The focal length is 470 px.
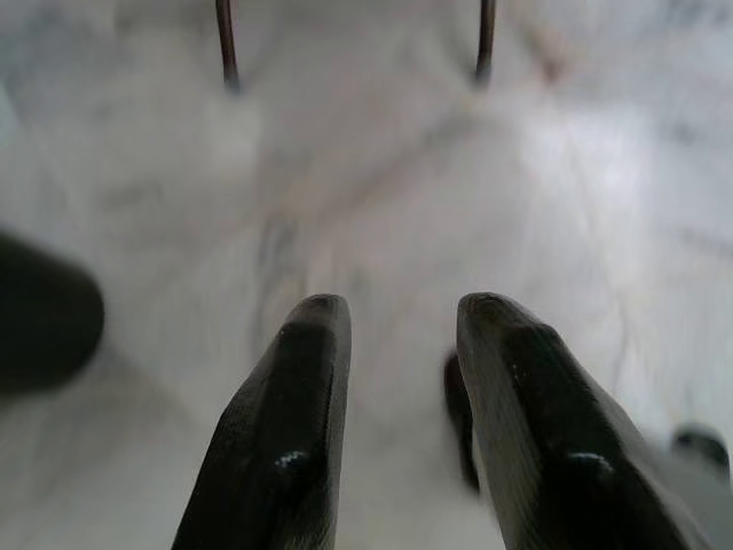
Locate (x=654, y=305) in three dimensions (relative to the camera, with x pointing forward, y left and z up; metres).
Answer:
(0.643, -0.383, -0.043)

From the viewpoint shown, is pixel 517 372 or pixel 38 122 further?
pixel 38 122

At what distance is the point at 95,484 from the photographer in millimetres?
787

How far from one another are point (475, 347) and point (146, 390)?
82.2cm

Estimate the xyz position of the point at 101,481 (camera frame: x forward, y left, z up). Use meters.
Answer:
(0.786, 0.452, -0.347)

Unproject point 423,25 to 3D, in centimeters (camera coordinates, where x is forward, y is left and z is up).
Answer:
(81.8, -8.8, 42.8)

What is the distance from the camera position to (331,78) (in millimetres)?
829

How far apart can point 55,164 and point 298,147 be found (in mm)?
442

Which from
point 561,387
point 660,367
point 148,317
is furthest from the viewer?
point 148,317

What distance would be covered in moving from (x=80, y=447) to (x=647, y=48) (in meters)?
1.126

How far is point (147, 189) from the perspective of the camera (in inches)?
32.25

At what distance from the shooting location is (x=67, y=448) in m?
0.804

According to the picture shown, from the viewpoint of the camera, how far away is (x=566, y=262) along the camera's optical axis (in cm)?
66.9

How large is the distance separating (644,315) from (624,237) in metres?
0.111

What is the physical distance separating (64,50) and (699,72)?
1080mm

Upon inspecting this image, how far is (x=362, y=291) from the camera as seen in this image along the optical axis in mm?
693

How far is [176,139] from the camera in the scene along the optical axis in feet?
2.712

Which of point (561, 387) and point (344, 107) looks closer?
point (561, 387)

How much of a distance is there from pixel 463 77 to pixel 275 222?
0.388 m

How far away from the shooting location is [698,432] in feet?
1.986

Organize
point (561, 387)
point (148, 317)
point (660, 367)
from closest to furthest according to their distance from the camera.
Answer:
point (561, 387)
point (660, 367)
point (148, 317)

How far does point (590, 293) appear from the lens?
2.155 feet

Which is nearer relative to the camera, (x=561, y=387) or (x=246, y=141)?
(x=561, y=387)
